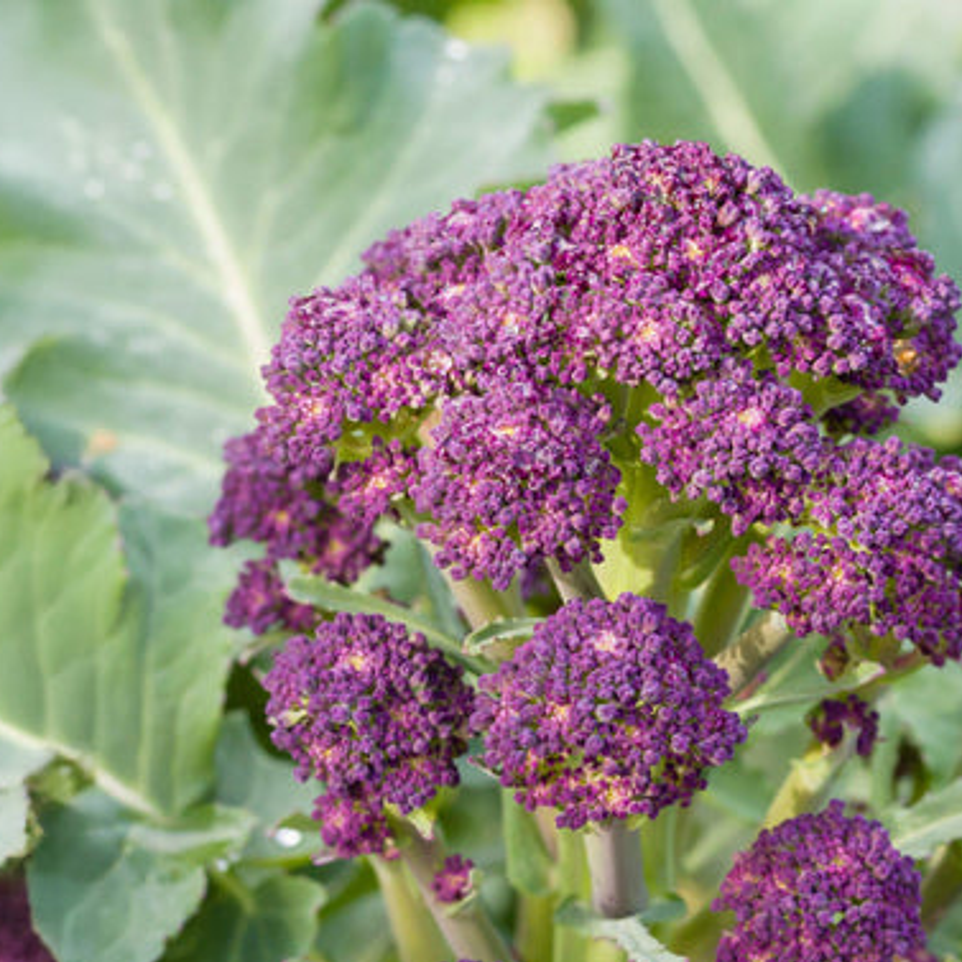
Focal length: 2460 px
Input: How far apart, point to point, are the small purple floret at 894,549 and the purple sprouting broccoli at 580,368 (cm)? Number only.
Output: 5.4
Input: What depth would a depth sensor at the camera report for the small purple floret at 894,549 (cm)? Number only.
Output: 36.6
